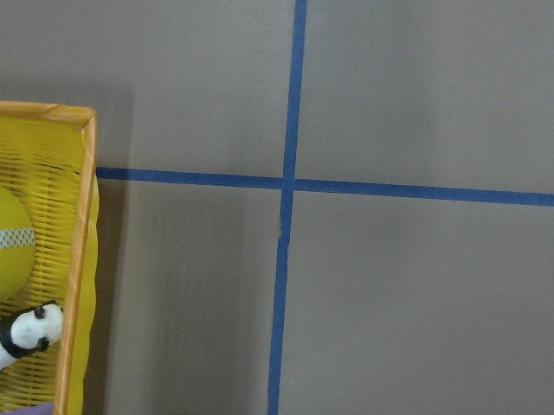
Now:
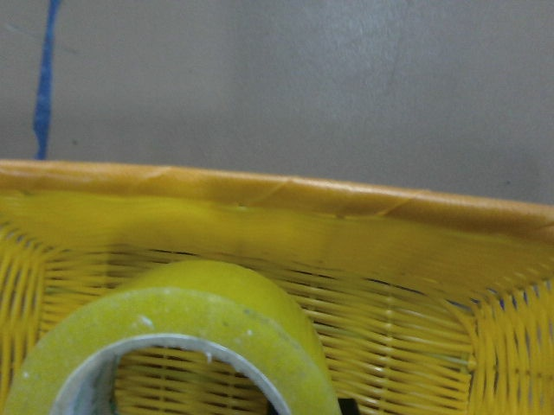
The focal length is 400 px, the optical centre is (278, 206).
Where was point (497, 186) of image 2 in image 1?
[114, 111]
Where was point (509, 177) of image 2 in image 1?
[121, 106]
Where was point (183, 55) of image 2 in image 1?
out of view
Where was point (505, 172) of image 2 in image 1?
[119, 103]
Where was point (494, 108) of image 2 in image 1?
[113, 67]
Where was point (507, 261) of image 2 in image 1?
[60, 138]
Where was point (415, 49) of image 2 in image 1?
[71, 36]
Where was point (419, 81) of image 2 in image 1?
[73, 54]
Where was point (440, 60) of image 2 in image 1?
[84, 41]
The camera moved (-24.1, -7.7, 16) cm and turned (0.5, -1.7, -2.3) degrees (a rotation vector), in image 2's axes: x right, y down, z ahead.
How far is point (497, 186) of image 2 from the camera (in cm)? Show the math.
Same point in image 1: (114, 111)
Lens distortion: small
Without the rotation = (114, 111) rotated by (-0.5, 1.7, 2.3) degrees = (132, 110)
Shift in x = 132 − 497 = -365 px
Pixels from centre = 132 − 278 = -146 px
Depth = (focal length × move right − pixels from centre × move ahead) / shift = (400 × (-24.1) − (-146) × 16) / (-365) = (-9640 − (-2336)) / (-365) = -7304 / (-365) = 20.0 cm
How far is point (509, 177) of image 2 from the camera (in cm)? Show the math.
Same point in image 1: (121, 106)
Lens distortion: small
Without the rotation = (121, 106) rotated by (-0.5, 1.7, 2.3) degrees = (139, 105)
Shift in x = 139 − 509 = -370 px
Pixels from centre = 139 − 278 = -139 px
Depth = (focal length × move right − pixels from centre × move ahead) / shift = (400 × (-24.1) − (-139) × 16) / (-370) = (-9640 − (-2224)) / (-370) = -7416 / (-370) = 20.0 cm
